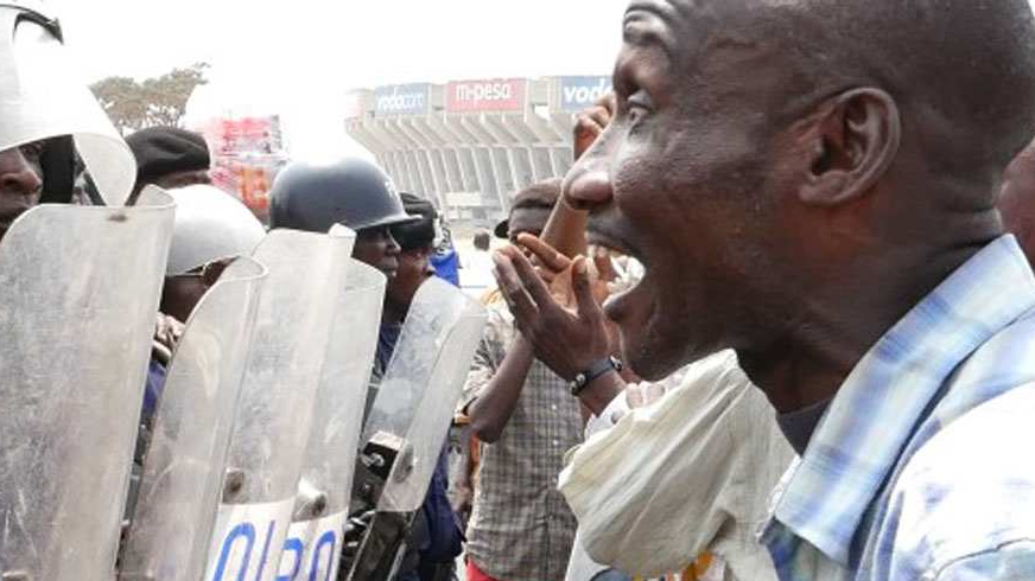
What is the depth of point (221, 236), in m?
4.43
